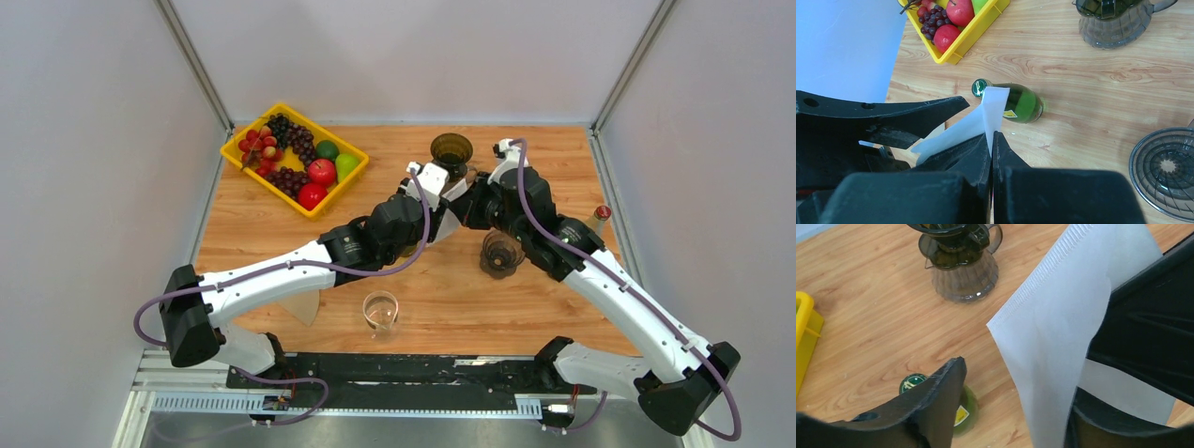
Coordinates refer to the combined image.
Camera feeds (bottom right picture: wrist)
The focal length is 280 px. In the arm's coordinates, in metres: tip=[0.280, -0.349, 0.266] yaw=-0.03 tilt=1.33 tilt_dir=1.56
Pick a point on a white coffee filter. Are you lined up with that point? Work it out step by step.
White coffee filter: at (1069, 316)
Where the gripper would land if lowered straight down: (1007, 422)
Error right in the picture: about 0.031 m
Error up in the picture: about 0.005 m
Picture right, in the arm's axes = (cos(yaw), sin(yaw)) = (cos(-0.03), sin(-0.03)) = (1.000, -0.030)
Picture up, in the arm's axes = (-sin(yaw), cos(yaw)) = (0.030, 1.000)
Move = error right * picture right + error up * picture up = 0.031 * (1.000, -0.030) + 0.005 * (0.030, 1.000) = (0.031, 0.004) m
Goal = tip + move = (0.280, -0.349) + (0.031, 0.004) = (0.311, -0.345) m
Length of the move = sqrt(0.031^2 + 0.004^2) = 0.031 m
Lined up (within 0.02 m)? 0.031 >= 0.02, so no
